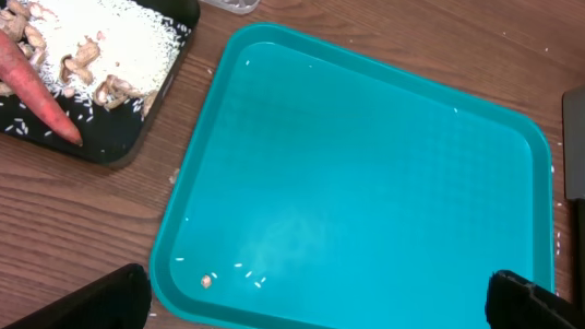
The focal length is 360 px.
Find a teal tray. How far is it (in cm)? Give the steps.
Position in the image: (363, 186)
Endpoints: (185, 155), (553, 286)
Size in pixels = sqrt((553 - 185)^2 + (286 - 155)^2) = 391 px
Physical size ≈ 40.7 cm
Depth = focal length * physical size / size in pixels = 360 * 40.7 / 391 = 37.5 cm
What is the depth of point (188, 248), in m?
0.308
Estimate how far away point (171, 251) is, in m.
0.304
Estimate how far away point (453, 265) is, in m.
0.375
